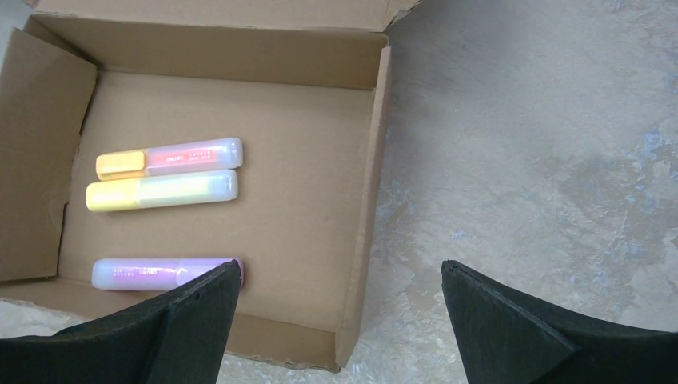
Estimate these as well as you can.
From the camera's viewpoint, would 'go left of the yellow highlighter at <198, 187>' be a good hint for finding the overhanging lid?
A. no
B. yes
A

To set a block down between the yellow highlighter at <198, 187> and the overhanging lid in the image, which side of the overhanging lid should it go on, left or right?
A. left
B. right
A

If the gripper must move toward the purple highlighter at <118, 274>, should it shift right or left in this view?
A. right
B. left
B

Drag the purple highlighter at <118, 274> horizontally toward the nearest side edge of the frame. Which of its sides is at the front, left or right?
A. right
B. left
B

